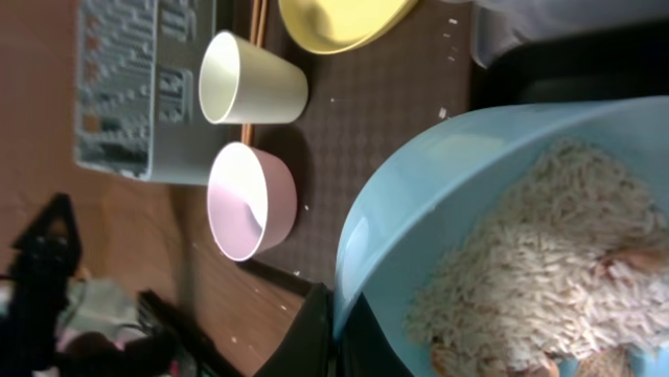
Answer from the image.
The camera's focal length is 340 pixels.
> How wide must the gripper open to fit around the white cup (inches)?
2.6
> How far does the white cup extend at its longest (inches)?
3.9
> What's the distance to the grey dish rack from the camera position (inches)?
28.4
